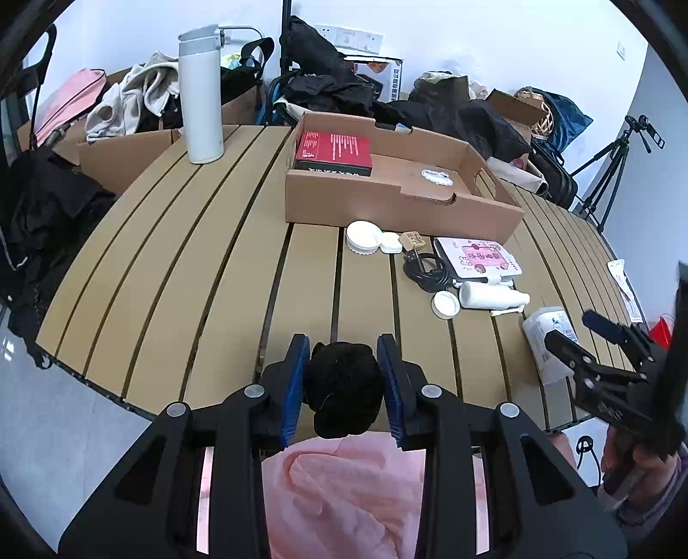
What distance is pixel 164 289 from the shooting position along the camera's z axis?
0.220 metres

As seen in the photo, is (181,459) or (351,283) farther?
(351,283)

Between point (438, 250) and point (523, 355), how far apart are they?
0.163m

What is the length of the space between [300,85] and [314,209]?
1.480ft

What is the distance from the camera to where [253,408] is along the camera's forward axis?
0.067 meters

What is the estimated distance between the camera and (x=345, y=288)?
0.256m

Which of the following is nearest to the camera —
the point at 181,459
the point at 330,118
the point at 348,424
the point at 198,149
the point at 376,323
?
the point at 181,459

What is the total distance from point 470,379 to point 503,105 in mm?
714

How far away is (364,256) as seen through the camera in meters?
0.287

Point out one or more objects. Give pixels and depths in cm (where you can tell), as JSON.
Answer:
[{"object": "red box", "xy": [333, 150], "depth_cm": 35.2}, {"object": "black fuzzy ball", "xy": [342, 389], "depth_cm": 9.2}, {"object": "round cap", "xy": [446, 304], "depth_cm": 25.4}, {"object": "black cable", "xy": [425, 267]}, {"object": "pink-printed pack", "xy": [480, 257], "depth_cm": 29.0}, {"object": "cardboard tray", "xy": [399, 206], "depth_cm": 29.3}]

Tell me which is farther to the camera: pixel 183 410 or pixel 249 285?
pixel 249 285

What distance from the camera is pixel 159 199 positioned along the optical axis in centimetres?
29.7

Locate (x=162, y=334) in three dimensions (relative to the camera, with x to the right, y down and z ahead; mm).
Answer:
(-159, 55, 193)

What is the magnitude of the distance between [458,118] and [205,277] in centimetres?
59.3

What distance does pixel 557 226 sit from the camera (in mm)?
450

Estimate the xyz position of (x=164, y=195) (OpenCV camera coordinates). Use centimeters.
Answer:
(-25.1, -11.1, 30.4)

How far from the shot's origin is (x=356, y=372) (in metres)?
0.094

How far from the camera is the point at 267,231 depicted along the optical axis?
0.942 feet
